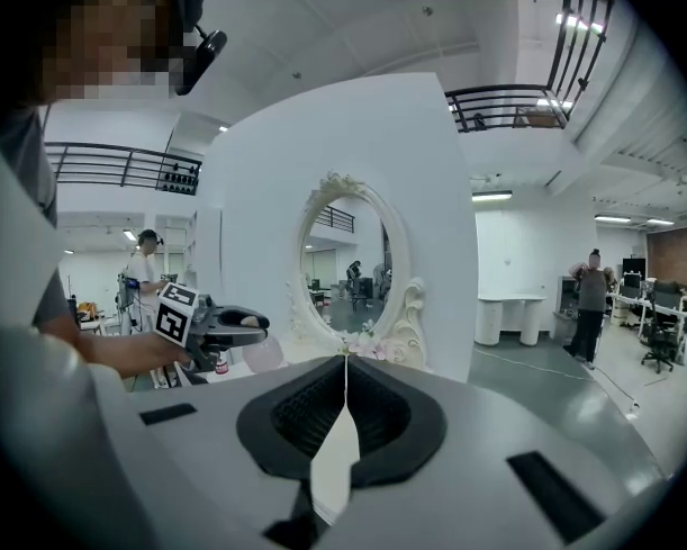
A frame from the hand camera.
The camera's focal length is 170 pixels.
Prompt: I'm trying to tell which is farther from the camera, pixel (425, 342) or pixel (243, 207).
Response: pixel (243, 207)

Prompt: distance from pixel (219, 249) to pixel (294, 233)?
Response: 127.1cm

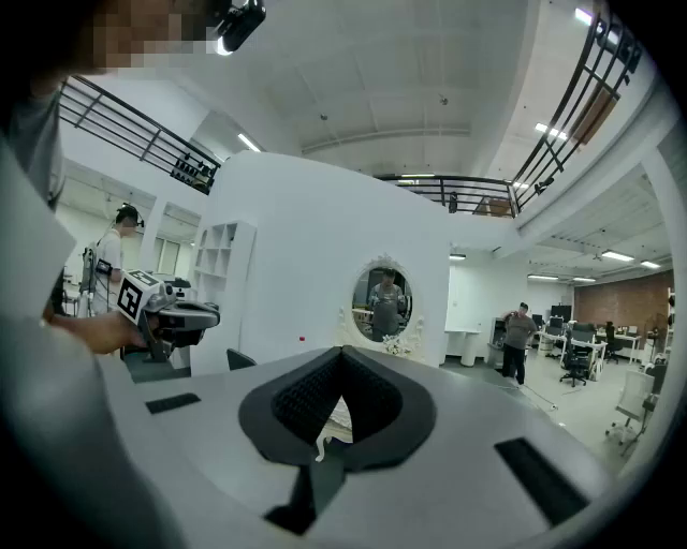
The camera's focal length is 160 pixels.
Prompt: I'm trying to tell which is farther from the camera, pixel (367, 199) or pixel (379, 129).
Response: pixel (379, 129)

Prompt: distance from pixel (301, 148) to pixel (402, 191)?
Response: 559.5cm

